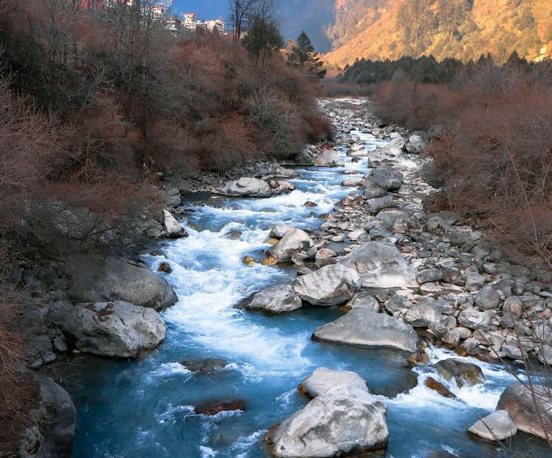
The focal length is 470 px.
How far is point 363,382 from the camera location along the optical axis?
26.4 feet

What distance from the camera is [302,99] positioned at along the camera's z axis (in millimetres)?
32844

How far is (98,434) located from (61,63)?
11904mm

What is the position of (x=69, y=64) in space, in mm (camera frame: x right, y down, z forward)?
(-6740, -5386, 15305)

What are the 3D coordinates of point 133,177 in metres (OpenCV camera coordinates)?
(-5.02, -1.83, 16.52)

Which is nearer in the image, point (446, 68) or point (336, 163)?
point (336, 163)

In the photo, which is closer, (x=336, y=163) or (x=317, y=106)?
(x=336, y=163)

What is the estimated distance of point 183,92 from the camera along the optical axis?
21938 millimetres

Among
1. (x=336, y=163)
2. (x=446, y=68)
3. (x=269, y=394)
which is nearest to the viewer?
(x=269, y=394)

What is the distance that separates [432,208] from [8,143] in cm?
1421

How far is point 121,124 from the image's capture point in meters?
16.0

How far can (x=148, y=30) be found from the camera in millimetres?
19406

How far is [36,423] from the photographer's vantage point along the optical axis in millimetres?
6121

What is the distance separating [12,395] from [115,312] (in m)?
3.91

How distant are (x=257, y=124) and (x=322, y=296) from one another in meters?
17.4

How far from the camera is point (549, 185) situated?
1323 cm

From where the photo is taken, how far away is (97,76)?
15656mm

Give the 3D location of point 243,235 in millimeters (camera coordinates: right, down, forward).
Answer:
(-1061, 221, 15438)

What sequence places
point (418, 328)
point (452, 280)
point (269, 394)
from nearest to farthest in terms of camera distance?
1. point (269, 394)
2. point (418, 328)
3. point (452, 280)

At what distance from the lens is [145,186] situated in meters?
13.8

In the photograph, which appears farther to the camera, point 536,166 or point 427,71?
point 427,71

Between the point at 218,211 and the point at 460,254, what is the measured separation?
29.0 ft

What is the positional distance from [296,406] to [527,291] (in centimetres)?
656
